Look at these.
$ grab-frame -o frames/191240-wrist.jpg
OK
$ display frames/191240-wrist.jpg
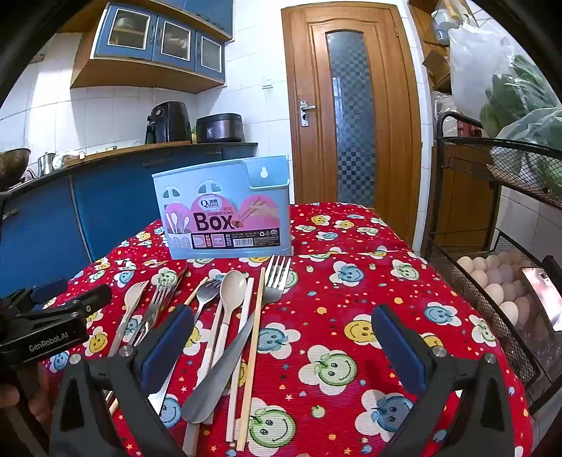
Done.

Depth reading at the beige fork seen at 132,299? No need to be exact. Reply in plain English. The depth of the beige fork seen at 132,299 is 20 centimeters.
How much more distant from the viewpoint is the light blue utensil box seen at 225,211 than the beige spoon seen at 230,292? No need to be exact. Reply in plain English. From the camera, the light blue utensil box seen at 225,211 is more distant than the beige spoon seen at 230,292 by 4 centimeters.
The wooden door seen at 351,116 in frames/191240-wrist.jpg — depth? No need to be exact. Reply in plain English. The camera sees the wooden door seen at 351,116 in frames/191240-wrist.jpg at a depth of 115 centimeters.
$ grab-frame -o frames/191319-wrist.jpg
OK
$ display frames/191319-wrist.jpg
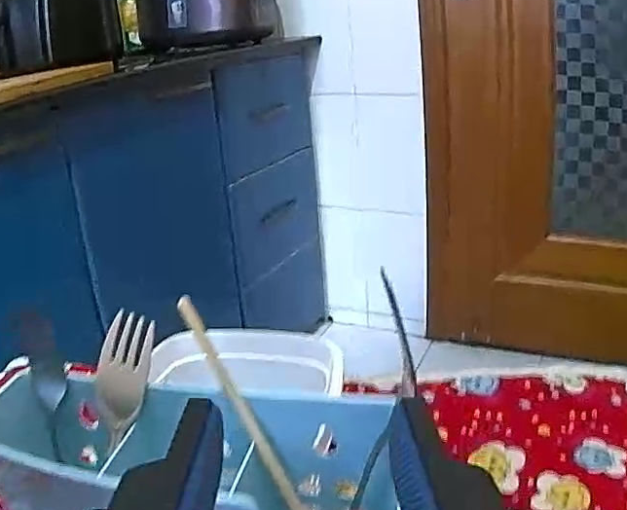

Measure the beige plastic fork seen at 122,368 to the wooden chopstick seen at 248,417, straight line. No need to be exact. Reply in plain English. Measured point to point, the beige plastic fork seen at 122,368 and the wooden chopstick seen at 248,417 are 6 centimeters apart.
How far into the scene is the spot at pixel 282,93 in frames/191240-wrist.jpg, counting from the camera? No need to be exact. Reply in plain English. From the lens, the spot at pixel 282,93 in frames/191240-wrist.jpg is about 122 centimeters away.
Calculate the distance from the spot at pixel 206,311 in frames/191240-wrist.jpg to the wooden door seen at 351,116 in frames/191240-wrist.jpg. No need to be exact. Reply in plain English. The actual distance between the spot at pixel 206,311 in frames/191240-wrist.jpg and the wooden door seen at 351,116 in frames/191240-wrist.jpg is close to 140 centimeters.
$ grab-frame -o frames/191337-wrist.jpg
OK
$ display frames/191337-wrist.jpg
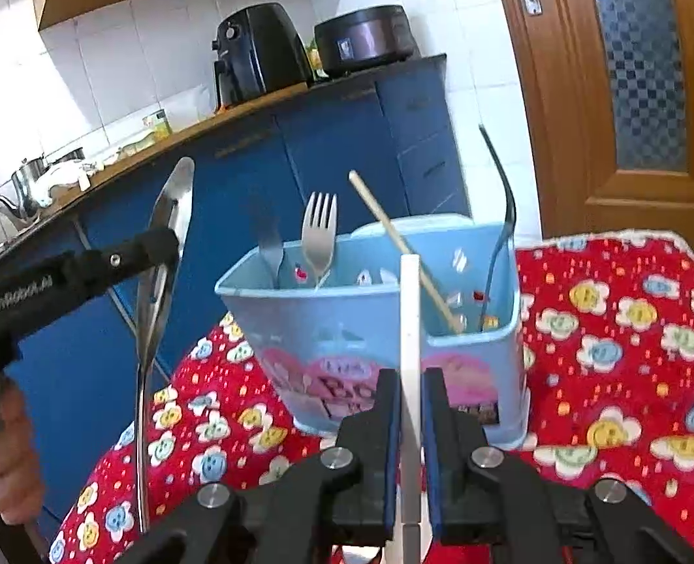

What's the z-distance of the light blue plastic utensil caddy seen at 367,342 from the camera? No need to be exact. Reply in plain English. The light blue plastic utensil caddy seen at 367,342 appears at a camera distance of 22 centimeters.
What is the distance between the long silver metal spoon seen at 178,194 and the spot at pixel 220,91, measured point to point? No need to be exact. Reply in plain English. The distance from the long silver metal spoon seen at 178,194 to the spot at pixel 220,91 is 94 centimeters.
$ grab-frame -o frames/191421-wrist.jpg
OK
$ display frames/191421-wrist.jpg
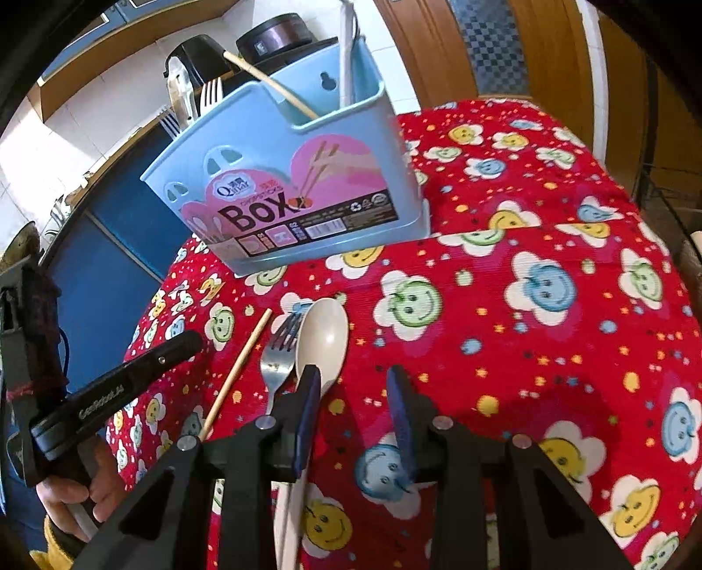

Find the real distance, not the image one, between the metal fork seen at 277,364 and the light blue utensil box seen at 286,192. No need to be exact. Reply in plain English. The segment joining the metal fork seen at 277,364 and the light blue utensil box seen at 286,192 has a length of 10 centimeters.
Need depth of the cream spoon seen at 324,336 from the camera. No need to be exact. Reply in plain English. Relative to the camera, the cream spoon seen at 324,336 sits at a depth of 15 centimeters.
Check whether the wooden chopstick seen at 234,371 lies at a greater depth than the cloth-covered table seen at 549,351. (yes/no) Yes.
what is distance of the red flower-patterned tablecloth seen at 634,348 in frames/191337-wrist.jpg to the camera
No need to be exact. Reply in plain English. From the look of it, the red flower-patterned tablecloth seen at 634,348 in frames/191337-wrist.jpg is 25 centimeters from the camera.
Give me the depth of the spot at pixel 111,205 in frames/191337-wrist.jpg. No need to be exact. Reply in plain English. The camera sees the spot at pixel 111,205 in frames/191337-wrist.jpg at a depth of 58 centimeters.
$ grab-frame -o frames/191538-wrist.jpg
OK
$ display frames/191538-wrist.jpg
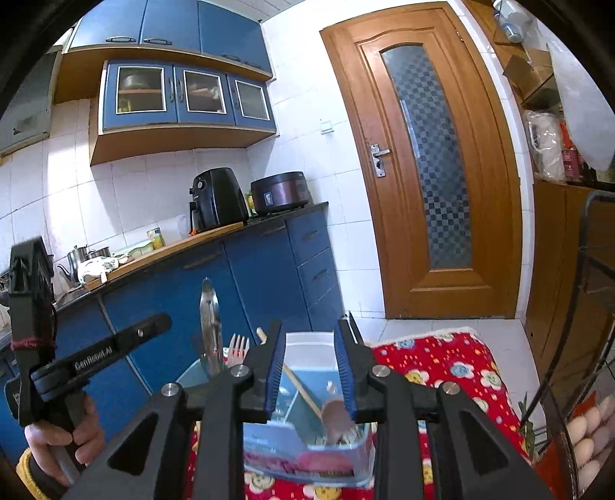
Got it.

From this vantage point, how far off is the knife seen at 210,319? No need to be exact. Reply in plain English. Seen from the camera, the knife seen at 210,319 lies at a depth of 23 centimeters.
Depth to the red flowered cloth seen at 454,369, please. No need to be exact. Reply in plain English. The range from the camera to the red flowered cloth seen at 454,369 is 28 centimeters.
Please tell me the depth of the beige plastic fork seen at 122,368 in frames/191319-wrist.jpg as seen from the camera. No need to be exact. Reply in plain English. The estimated depth of the beige plastic fork seen at 122,368 in frames/191319-wrist.jpg from the camera is 26 centimeters.
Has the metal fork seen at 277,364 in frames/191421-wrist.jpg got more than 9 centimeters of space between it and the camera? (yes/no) Yes.
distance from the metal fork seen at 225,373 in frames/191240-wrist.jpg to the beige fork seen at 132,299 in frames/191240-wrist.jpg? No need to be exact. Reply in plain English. The metal fork seen at 225,373 in frames/191240-wrist.jpg and the beige fork seen at 132,299 in frames/191240-wrist.jpg are 15 centimeters apart.
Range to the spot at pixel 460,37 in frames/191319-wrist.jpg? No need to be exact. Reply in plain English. The z-distance from the camera to the spot at pixel 460,37 in frames/191319-wrist.jpg is 123 centimeters.
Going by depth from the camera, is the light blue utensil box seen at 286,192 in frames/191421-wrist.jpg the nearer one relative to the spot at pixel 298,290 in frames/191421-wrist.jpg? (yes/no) Yes.
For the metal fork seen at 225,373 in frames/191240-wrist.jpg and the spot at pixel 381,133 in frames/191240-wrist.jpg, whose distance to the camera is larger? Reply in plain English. Comparing the spot at pixel 381,133 in frames/191240-wrist.jpg and the metal fork seen at 225,373 in frames/191240-wrist.jpg, the more distant object is the spot at pixel 381,133 in frames/191240-wrist.jpg.
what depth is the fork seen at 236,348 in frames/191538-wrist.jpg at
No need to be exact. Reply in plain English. The photo places the fork seen at 236,348 in frames/191538-wrist.jpg at a depth of 22 centimeters.
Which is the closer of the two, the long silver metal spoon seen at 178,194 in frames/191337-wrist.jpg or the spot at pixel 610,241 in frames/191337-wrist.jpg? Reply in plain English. Checking the long silver metal spoon seen at 178,194 in frames/191337-wrist.jpg against the spot at pixel 610,241 in frames/191337-wrist.jpg, the one with less depth is the long silver metal spoon seen at 178,194 in frames/191337-wrist.jpg.
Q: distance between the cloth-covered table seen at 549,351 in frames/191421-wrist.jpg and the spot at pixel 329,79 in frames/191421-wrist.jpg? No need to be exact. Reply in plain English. The vector from the cloth-covered table seen at 549,351 in frames/191421-wrist.jpg to the spot at pixel 329,79 in frames/191421-wrist.jpg has a length of 20 centimeters.
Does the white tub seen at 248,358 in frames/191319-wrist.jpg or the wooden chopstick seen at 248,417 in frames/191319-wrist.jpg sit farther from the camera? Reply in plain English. Comparing how far the white tub seen at 248,358 in frames/191319-wrist.jpg and the wooden chopstick seen at 248,417 in frames/191319-wrist.jpg are from the camera, the farther is the white tub.
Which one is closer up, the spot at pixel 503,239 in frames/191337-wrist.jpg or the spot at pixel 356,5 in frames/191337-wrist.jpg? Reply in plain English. Comparing the spot at pixel 503,239 in frames/191337-wrist.jpg and the spot at pixel 356,5 in frames/191337-wrist.jpg, the smaller distance from the camera belongs to the spot at pixel 503,239 in frames/191337-wrist.jpg.
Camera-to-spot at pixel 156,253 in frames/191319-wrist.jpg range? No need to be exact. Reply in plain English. The estimated depth of the spot at pixel 156,253 in frames/191319-wrist.jpg from the camera is 102 centimeters.
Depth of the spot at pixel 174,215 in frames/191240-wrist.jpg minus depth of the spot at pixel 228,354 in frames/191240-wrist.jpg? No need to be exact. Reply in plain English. Relative to the camera, the spot at pixel 174,215 in frames/191240-wrist.jpg is deeper than the spot at pixel 228,354 in frames/191240-wrist.jpg by 13 centimeters.
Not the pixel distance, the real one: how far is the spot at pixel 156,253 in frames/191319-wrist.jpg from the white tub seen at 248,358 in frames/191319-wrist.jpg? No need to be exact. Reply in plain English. As the crow flies, the spot at pixel 156,253 in frames/191319-wrist.jpg to the white tub seen at 248,358 in frames/191319-wrist.jpg is 66 centimeters.
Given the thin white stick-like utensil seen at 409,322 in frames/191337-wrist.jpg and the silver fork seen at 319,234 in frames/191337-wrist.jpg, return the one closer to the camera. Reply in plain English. Of the thin white stick-like utensil seen at 409,322 in frames/191337-wrist.jpg and the silver fork seen at 319,234 in frames/191337-wrist.jpg, the camera is closer to the thin white stick-like utensil.
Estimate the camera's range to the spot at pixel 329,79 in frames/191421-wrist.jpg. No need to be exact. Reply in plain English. The spot at pixel 329,79 in frames/191421-wrist.jpg sits 13 centimeters from the camera.
